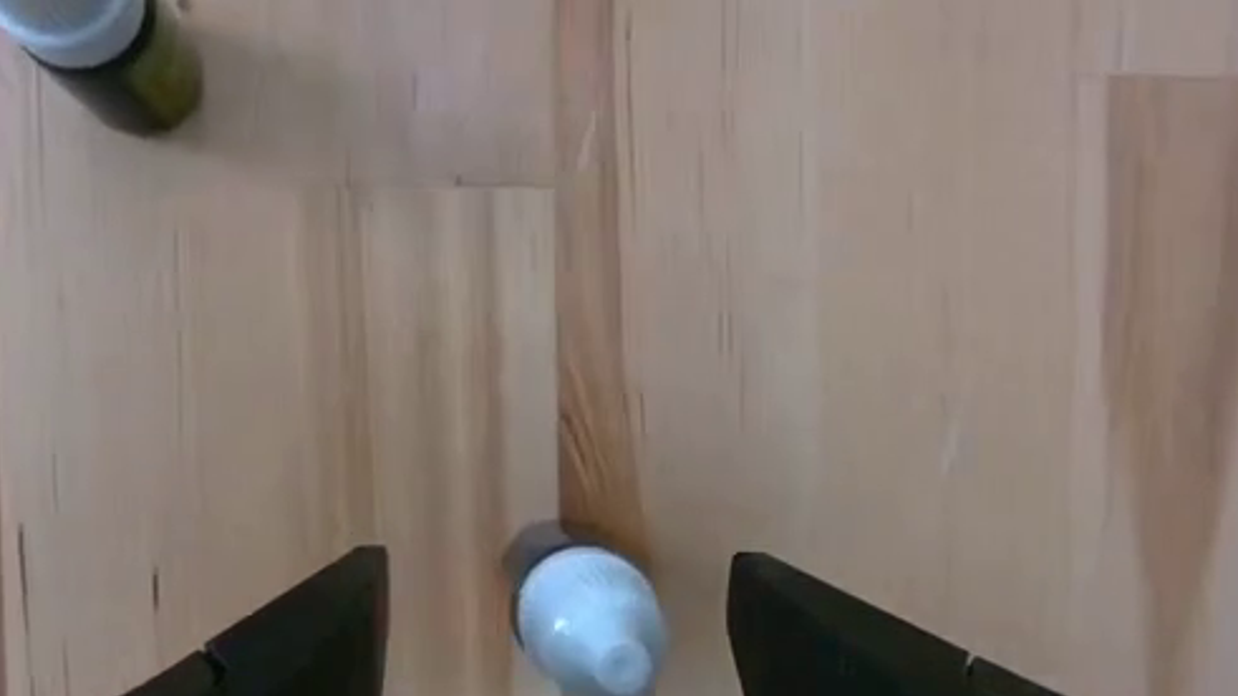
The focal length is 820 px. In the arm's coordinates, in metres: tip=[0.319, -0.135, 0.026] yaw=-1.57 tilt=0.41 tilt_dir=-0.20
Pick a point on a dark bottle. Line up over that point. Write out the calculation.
Dark bottle: pixel (588, 619)
Going straight down, the gripper lands at: (576, 592)
Error right in the image ≈ -0.002 m
Error up in the image ≈ -0.001 m
Image right, in the arm's axes = (cos(yaw), sin(yaw)) = (cos(-1.57), sin(-1.57)) = (0.001, -1.000)
Image up, in the arm's axes = (-sin(yaw), cos(yaw)) = (1.000, 0.001)
Move = error right × image right + error up × image up = -0.002 × (0.001, -1.000) + (-0.001) × (1.000, 0.001) = (-0.001, 0.002) m
Goal = tip + move = (0.319, -0.135) + (-0.001, 0.002) = (0.318, -0.133) m
Length of the move = √((-0.001)² + 0.002²) = 0.002 m
Already lined up (within 0.02 m)? 0.002 < 0.02, so yes
